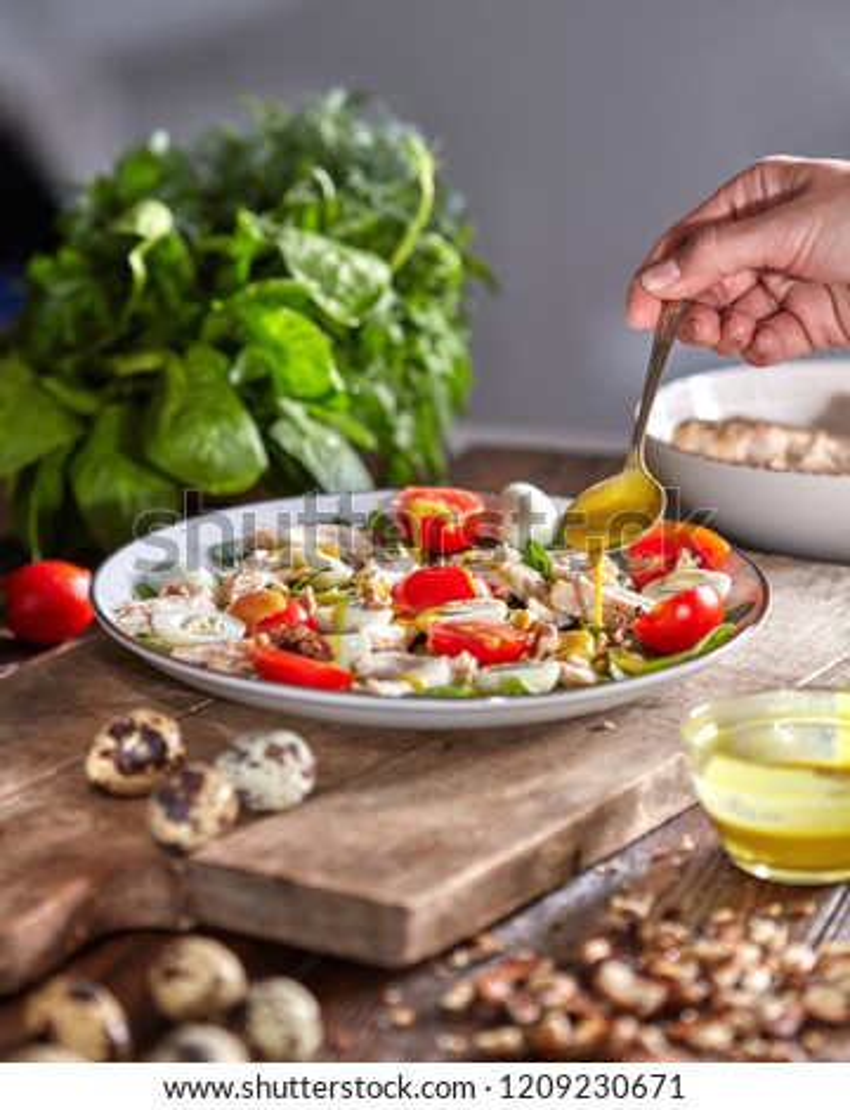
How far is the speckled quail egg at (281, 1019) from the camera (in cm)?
149.8
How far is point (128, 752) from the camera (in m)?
1.923
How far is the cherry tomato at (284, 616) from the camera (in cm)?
230.0
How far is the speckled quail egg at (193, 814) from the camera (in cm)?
178.2
